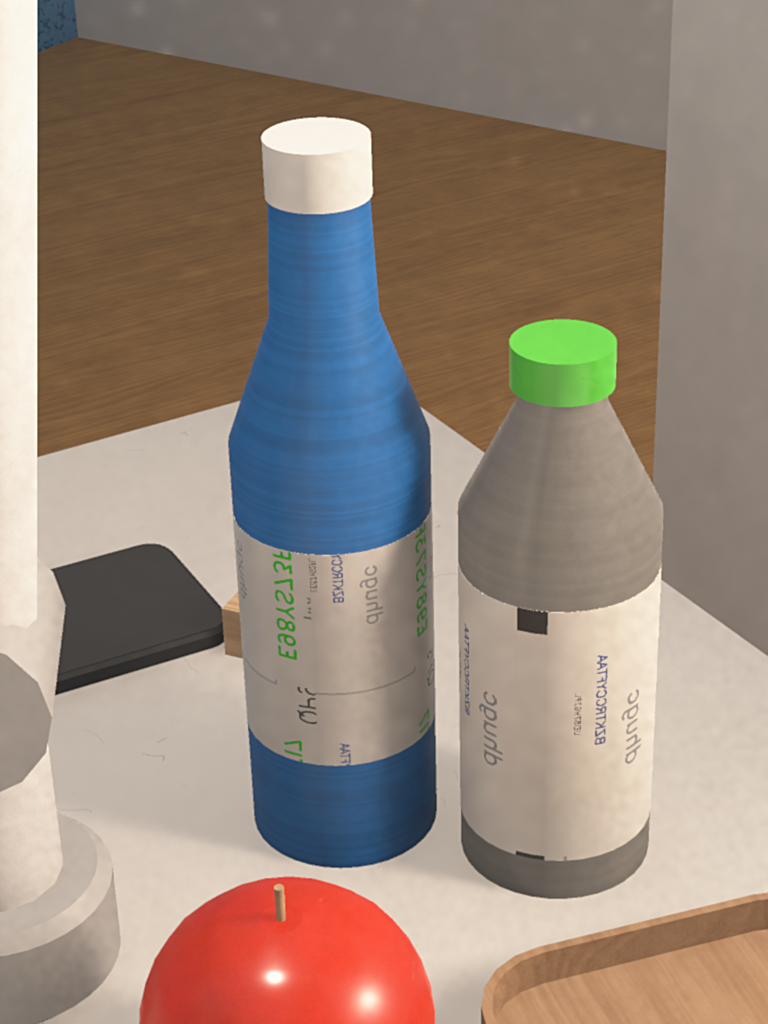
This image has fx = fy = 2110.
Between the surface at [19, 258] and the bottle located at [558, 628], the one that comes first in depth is the surface at [19, 258].
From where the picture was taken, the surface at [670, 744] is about 28.3 inches away.
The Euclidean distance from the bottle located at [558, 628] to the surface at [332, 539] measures 2.7 inches.
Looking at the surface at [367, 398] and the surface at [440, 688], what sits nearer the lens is the surface at [367, 398].
